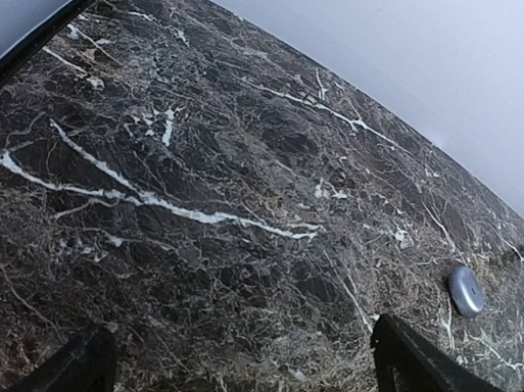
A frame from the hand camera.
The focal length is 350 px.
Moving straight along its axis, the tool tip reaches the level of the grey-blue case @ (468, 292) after 16.4 centimetres.
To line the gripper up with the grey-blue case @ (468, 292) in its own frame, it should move 25.3 centimetres to the right and 17.7 centimetres down.
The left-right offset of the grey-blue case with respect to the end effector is 25.3 centimetres to the right.
